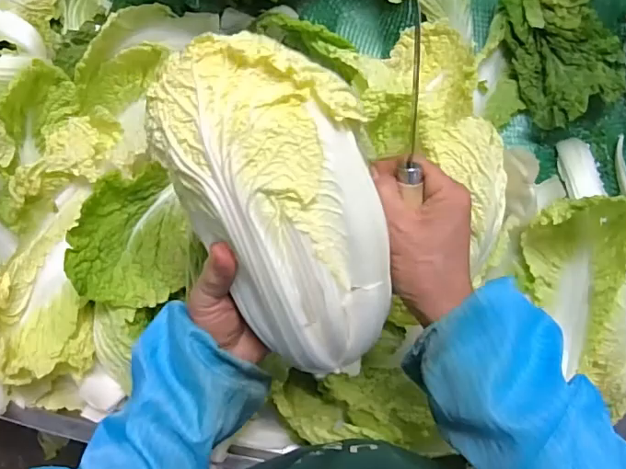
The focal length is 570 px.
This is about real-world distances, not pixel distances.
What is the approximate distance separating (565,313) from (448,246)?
27.9cm

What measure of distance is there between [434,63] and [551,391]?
1.151 feet

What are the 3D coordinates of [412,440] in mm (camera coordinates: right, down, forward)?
(100, 193, 510)

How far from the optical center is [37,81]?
508 millimetres

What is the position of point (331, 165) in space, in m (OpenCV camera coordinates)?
(0.011, -0.038, 0.310)

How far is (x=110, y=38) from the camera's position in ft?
1.64

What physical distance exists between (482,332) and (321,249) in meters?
0.12

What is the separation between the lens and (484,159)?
0.48 meters

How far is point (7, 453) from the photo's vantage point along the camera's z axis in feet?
3.93

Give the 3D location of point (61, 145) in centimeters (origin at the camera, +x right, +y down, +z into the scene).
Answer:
(-24.1, -9.0, 50.8)

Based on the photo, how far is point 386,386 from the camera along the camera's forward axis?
21.11 inches

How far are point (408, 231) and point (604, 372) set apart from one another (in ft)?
1.11

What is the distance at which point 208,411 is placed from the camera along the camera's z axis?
368 mm

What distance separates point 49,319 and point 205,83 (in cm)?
31.6

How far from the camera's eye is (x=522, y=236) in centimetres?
53.5

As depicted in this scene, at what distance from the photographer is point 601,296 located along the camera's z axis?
1.732ft

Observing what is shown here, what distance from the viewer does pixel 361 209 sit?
0.32 metres

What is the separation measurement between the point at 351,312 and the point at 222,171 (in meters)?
0.11
